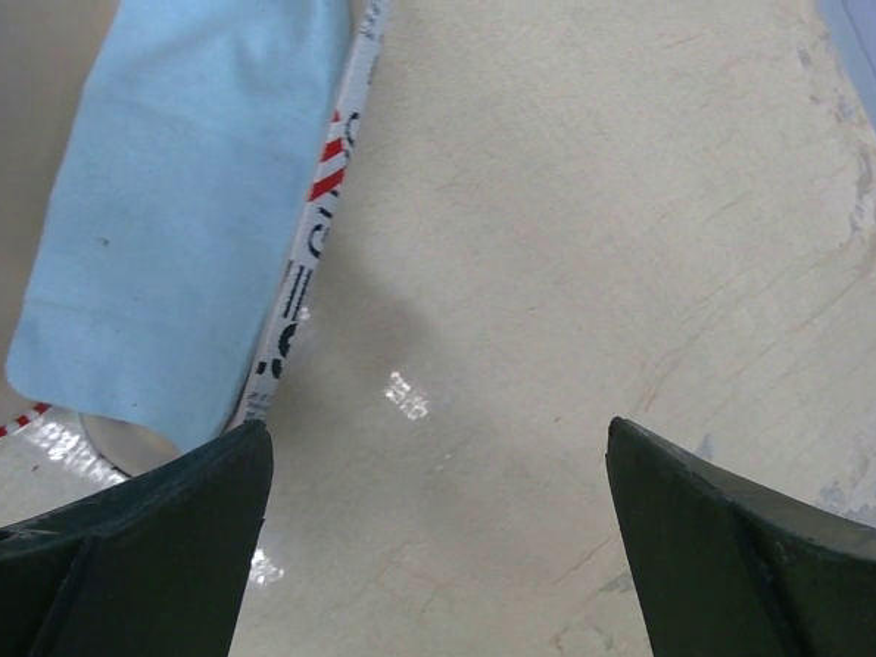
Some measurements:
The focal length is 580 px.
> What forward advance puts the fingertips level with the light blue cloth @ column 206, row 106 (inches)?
Depth-wise, along the approach, the light blue cloth @ column 206, row 106 lies in front of the fingers by 2.9 inches.
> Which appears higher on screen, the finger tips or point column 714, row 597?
In the 2D image, the finger tips appear higher than point column 714, row 597.
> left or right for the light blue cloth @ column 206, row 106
Relative to the end effector, the light blue cloth @ column 206, row 106 falls on the left.
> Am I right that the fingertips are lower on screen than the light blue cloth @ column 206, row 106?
Yes.
